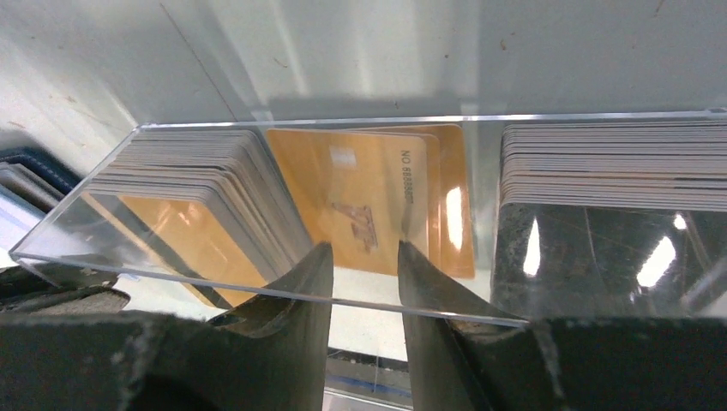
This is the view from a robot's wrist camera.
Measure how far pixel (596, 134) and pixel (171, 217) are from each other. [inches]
5.1 inches.
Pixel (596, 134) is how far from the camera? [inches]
3.7 inches.
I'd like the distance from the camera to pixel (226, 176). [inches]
4.6 inches.
